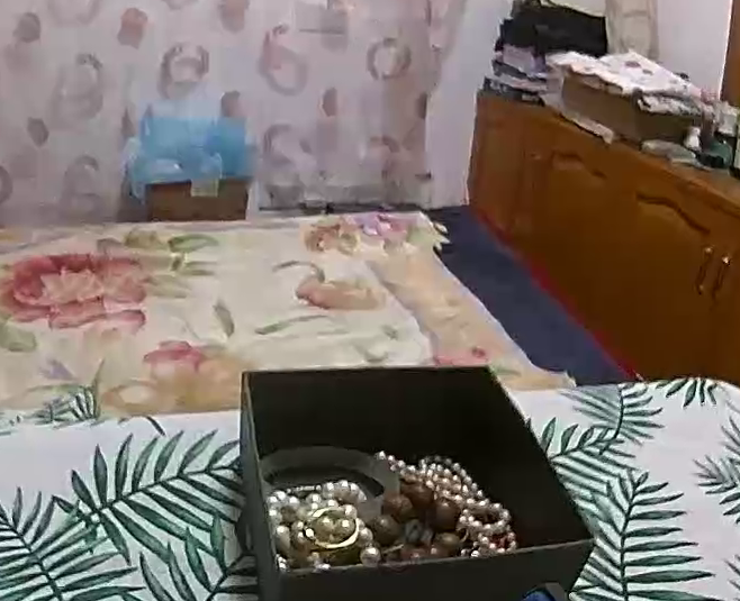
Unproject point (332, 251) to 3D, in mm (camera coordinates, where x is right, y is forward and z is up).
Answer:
(-74, 1383, 99)

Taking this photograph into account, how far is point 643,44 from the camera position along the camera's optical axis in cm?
201.2

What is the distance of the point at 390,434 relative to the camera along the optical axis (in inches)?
13.84

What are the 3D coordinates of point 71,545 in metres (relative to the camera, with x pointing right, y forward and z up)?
(-0.132, 0.274, -0.109)

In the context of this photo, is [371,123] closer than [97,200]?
No

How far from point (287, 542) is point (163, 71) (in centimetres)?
196.8

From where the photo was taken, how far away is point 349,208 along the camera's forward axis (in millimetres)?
2280

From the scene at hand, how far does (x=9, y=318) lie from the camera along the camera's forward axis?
3.274 ft

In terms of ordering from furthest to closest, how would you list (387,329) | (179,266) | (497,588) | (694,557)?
(179,266)
(387,329)
(694,557)
(497,588)

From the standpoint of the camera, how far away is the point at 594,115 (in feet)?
6.086

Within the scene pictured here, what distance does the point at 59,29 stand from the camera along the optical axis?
1.764 m

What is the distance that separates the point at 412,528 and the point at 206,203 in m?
1.699

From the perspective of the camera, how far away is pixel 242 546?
0.966 feet

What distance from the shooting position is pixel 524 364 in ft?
3.513

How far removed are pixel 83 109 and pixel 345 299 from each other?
47.24 inches

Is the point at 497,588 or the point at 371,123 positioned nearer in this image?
the point at 497,588

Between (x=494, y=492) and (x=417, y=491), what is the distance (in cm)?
6.4

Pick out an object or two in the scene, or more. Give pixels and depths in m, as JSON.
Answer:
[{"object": "bed", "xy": [126, 312], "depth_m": 1.063}, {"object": "black open box", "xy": [511, 411], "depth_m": 0.326}]
